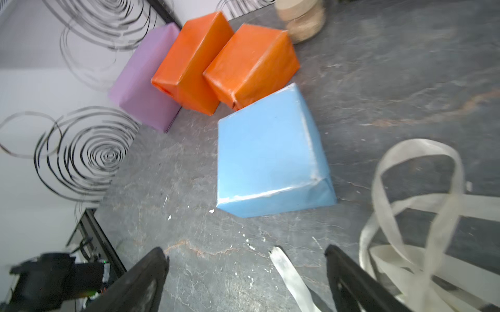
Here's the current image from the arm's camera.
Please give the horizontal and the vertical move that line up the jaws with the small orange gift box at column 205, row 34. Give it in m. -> 0.083 m to the left and 0.136 m up
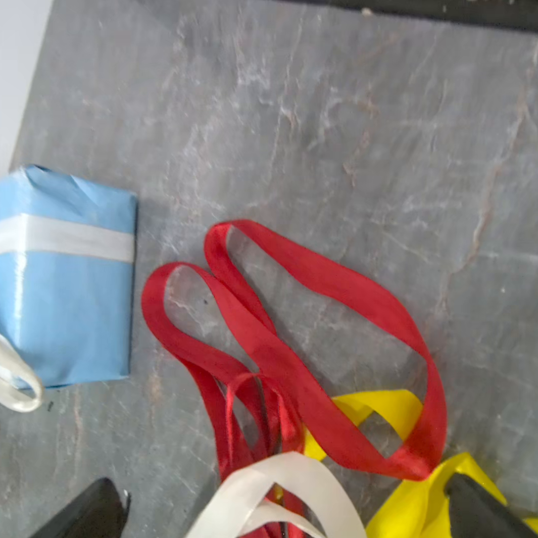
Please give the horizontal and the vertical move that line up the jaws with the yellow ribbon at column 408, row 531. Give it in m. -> 0.051 m to the right and 0.052 m down
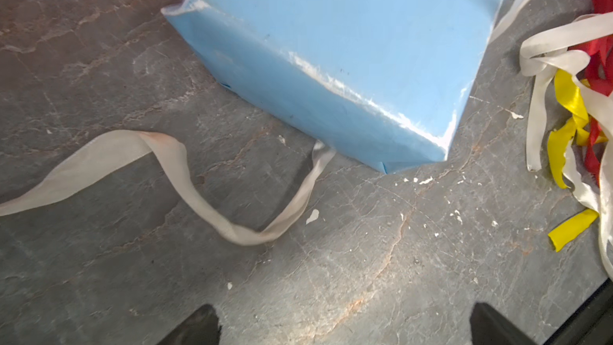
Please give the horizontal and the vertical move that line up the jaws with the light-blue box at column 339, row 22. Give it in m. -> 0.002 m to the left and 0.088 m up
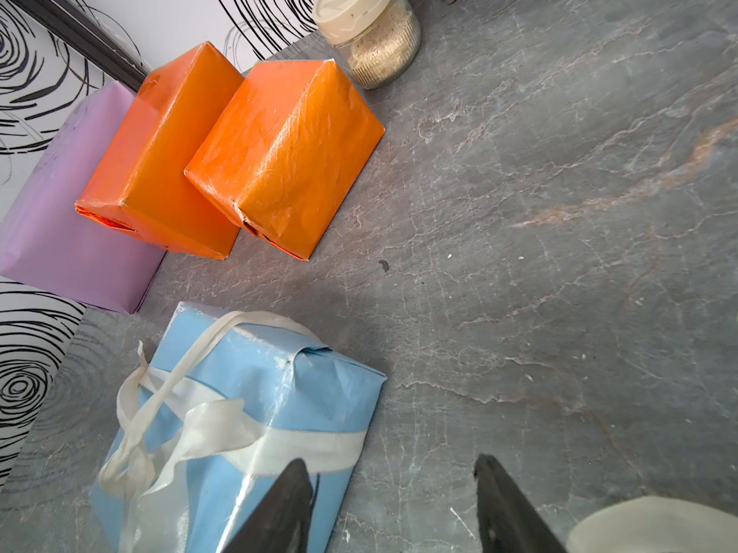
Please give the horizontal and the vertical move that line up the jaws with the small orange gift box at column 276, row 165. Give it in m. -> 0.088 m to the left and 0.049 m up
